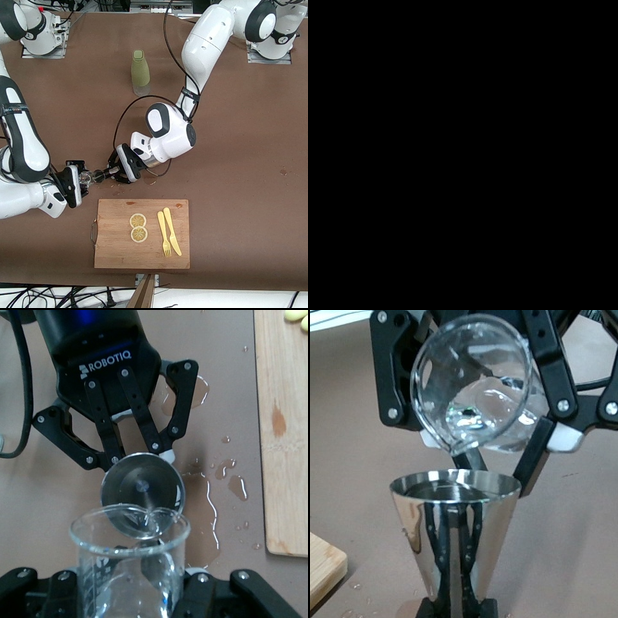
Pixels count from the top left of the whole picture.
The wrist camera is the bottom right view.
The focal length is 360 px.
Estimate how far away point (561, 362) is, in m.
0.162
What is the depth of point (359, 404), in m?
0.388
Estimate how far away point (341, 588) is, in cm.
22.5
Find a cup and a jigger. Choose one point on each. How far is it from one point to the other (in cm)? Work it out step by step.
Cup: pixel (474, 397), depth ≈ 16.9 cm
Jigger: pixel (453, 535), depth ≈ 11.3 cm
Offset in the image plane ≈ 5.7 cm
Depth offset = 16.9 - 11.3 = 5.6 cm
Straight-line distance = sqrt(offset in the image plane^2 + depth offset^2) = sqrt(5.7^2 + 5.6^2) = 8.0 cm
